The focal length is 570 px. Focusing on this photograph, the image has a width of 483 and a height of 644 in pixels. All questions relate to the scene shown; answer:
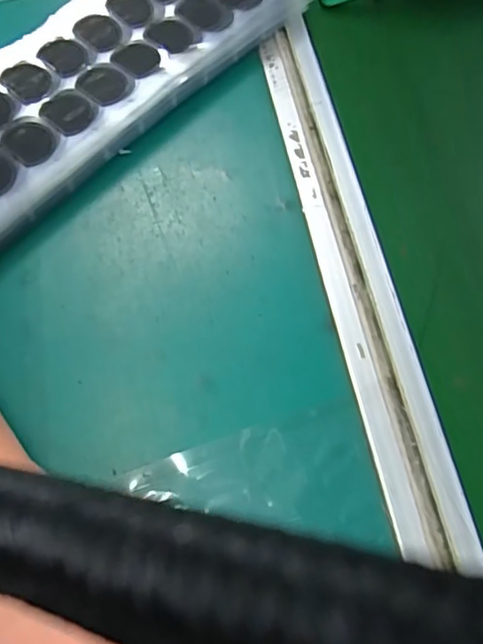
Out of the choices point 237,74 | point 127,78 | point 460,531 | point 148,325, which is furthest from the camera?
point 237,74

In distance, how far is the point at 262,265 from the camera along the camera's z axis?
1.035 feet

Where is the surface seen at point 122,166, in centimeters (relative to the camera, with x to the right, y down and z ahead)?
(-7.2, -9.4, 34.2)

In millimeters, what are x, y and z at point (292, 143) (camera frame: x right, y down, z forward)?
(31, -112, 354)

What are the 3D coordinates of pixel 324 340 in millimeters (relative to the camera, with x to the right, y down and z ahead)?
(44, 9, 301)

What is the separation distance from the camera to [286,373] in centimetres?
29.2

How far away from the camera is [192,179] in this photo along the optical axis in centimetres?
33.8

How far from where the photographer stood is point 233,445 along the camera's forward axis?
0.898 feet

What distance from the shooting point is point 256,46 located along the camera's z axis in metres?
0.379

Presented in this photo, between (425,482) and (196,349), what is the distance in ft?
0.423

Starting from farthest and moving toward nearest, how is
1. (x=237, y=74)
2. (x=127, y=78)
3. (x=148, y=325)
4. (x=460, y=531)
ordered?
(x=237, y=74), (x=127, y=78), (x=148, y=325), (x=460, y=531)

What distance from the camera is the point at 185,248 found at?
319mm

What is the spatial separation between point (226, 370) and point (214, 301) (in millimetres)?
39

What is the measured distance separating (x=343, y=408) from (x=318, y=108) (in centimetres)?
19.9

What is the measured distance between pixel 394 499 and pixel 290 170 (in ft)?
0.637

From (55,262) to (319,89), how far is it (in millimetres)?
204

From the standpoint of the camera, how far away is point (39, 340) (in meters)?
0.293

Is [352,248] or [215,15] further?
[215,15]

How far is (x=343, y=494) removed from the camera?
270 millimetres

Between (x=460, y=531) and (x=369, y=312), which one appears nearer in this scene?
(x=460, y=531)

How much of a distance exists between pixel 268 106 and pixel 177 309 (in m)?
0.154

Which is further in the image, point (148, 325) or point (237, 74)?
point (237, 74)

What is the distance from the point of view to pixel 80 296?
304mm
